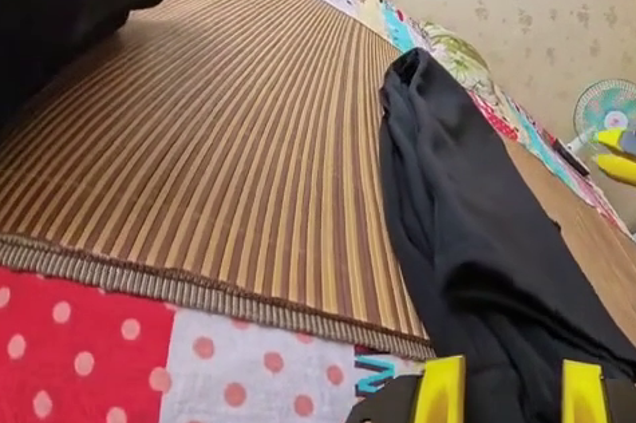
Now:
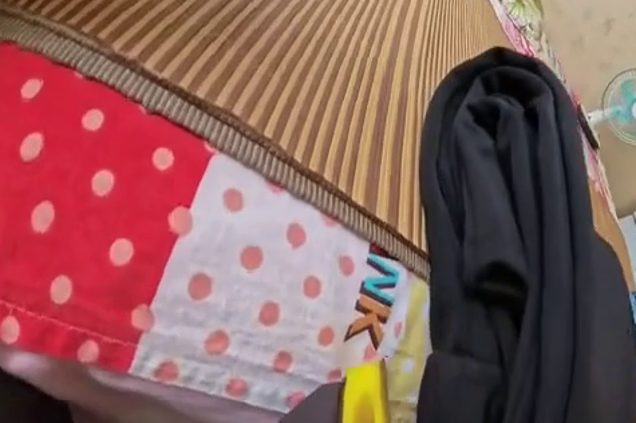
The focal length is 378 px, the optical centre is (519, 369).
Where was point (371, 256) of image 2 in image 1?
[358, 358]
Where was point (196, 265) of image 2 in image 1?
[186, 415]
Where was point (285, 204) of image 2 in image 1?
[255, 336]
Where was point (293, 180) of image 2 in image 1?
[257, 311]
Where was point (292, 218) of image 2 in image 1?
[266, 347]
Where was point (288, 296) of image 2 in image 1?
[282, 421]
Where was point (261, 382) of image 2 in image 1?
out of view
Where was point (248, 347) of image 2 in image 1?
out of view
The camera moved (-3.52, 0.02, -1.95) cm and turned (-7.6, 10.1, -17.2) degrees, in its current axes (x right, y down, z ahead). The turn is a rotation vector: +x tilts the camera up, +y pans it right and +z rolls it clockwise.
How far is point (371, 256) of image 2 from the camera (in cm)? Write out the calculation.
Match in image 1: (358, 358)
Lens distortion: too large to triangulate
Depth ~ 22.2 cm
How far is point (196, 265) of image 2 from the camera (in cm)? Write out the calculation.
Match in image 1: (186, 415)
Lens distortion: too large to triangulate
Depth ~ 12.6 cm
